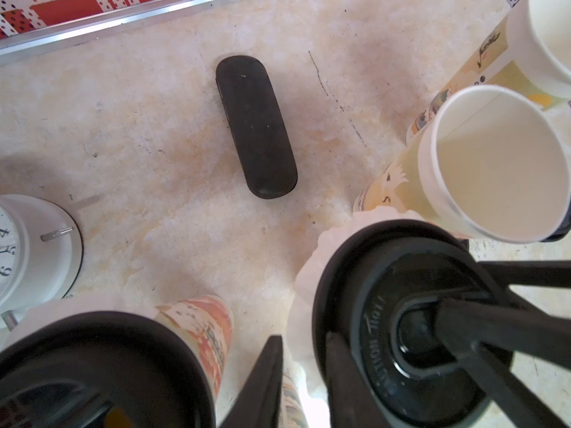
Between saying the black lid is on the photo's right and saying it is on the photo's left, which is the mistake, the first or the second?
the second
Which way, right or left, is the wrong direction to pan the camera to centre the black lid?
left
